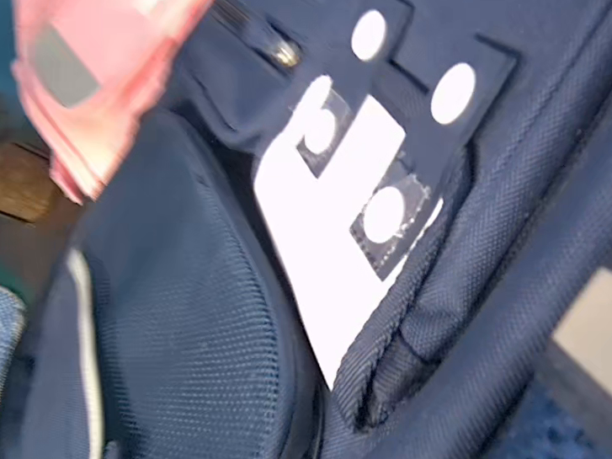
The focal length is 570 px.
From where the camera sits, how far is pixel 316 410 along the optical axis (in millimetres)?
152

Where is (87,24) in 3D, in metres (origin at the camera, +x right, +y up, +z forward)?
(-0.163, 0.143, 0.496)

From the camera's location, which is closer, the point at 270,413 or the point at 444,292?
the point at 444,292

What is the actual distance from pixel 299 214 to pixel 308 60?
0.217 feet

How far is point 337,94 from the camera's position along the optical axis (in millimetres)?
193

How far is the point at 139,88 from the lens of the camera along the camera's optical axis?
1.464 ft

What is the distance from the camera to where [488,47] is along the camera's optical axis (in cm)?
13.4

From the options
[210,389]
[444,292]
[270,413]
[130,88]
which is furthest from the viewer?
[130,88]

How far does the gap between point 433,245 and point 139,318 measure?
14.5cm

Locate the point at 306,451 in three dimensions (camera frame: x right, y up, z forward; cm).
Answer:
(0.1, -5.6, 14.7)

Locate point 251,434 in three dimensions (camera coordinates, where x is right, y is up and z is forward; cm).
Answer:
(-1.4, -5.3, 15.4)

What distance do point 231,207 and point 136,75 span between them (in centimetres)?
26.2

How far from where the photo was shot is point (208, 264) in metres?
0.210

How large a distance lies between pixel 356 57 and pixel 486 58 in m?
0.065

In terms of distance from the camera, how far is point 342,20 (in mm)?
213

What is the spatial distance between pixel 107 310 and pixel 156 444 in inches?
3.40

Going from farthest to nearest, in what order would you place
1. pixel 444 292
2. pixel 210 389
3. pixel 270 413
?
1. pixel 210 389
2. pixel 270 413
3. pixel 444 292

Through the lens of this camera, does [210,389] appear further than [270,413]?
Yes

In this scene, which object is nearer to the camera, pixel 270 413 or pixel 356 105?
pixel 270 413

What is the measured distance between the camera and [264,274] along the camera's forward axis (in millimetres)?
185

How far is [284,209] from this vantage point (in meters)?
0.193

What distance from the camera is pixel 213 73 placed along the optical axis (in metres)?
0.285

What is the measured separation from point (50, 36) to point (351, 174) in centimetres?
42.2
